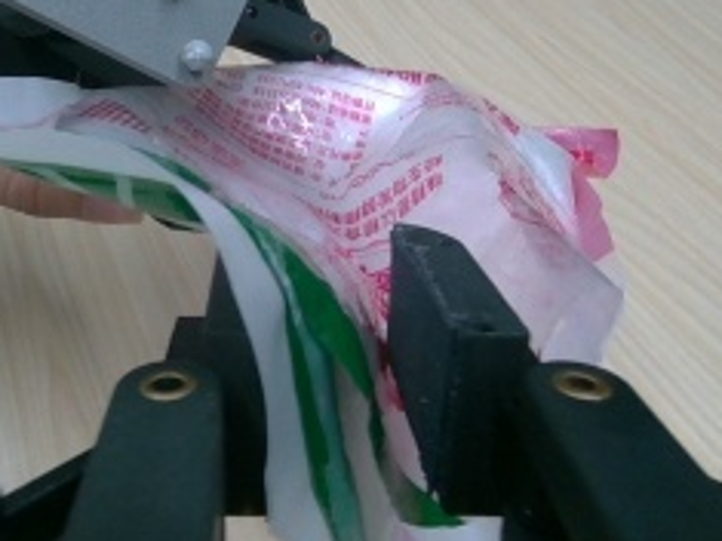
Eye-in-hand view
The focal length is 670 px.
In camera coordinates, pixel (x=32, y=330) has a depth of 11 inches.
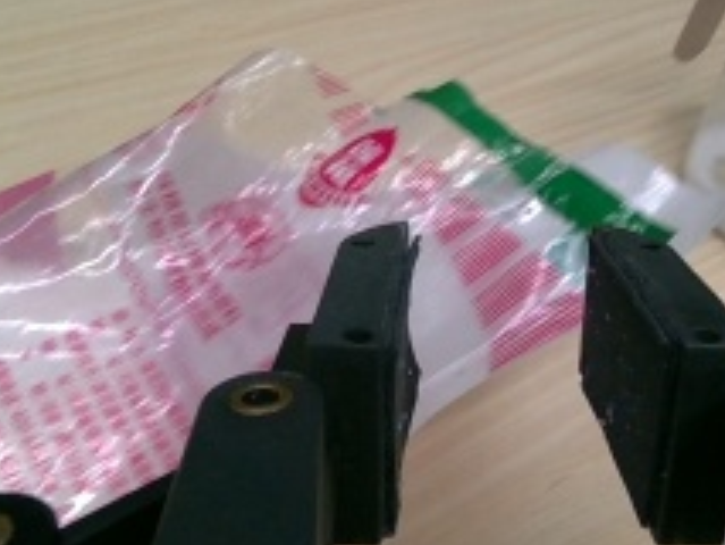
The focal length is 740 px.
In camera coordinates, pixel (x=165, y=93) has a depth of 12 inches.
